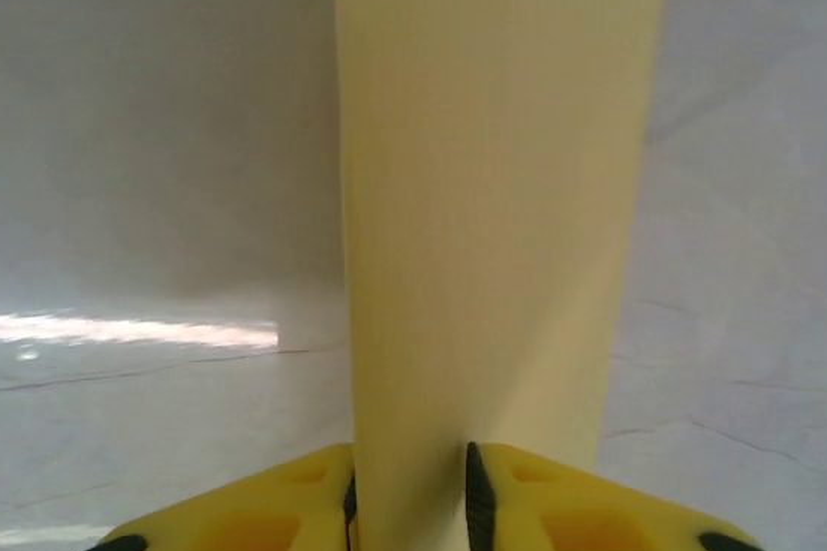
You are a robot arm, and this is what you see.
Operator: Tell me how much farther the gripper must advance to line up with the yellow sheet at x=498, y=9.
A) 48 mm B) 81 mm
Robot: A) 48 mm
Operator: Should the TCP slide left or right to align with the yellow sheet at x=498, y=9?
A) right B) left
Robot: A) right
